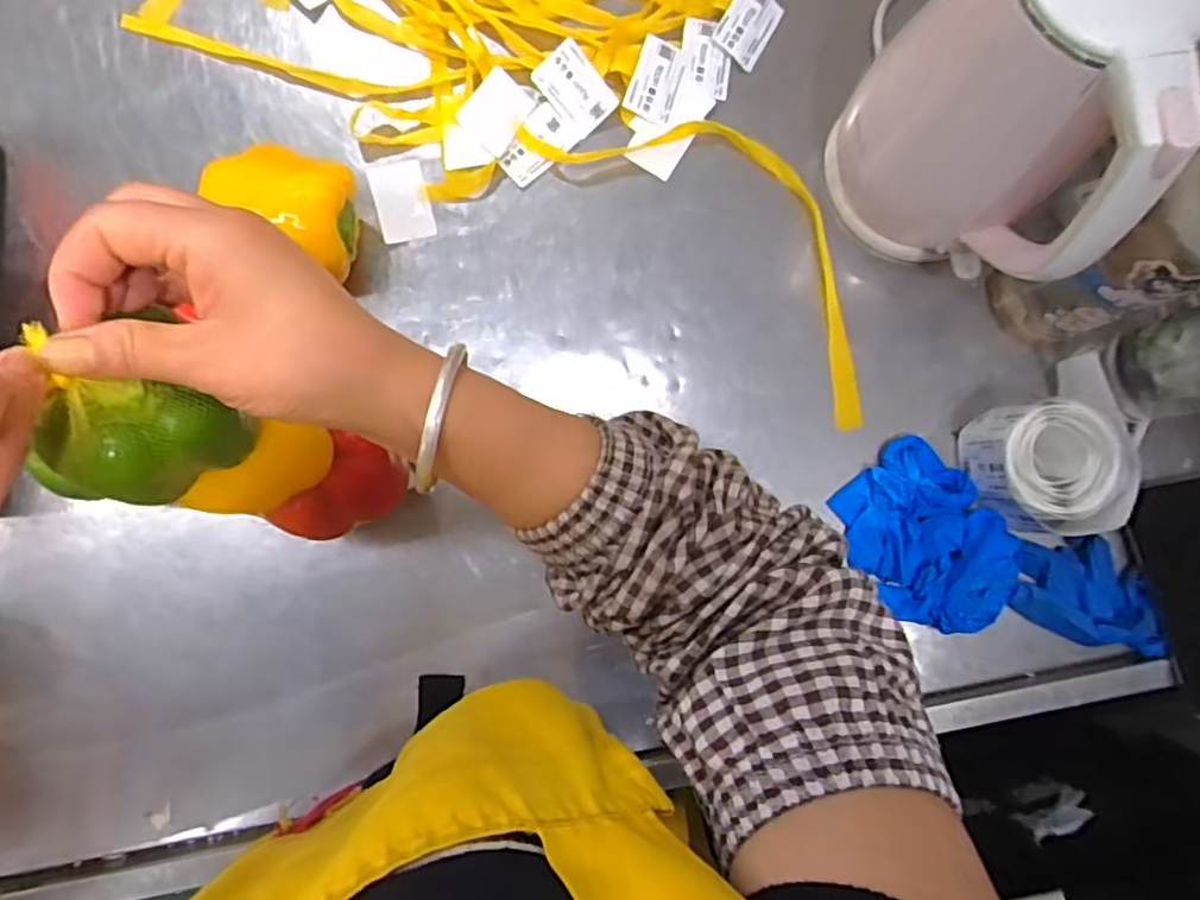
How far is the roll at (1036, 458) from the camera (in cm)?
49.6
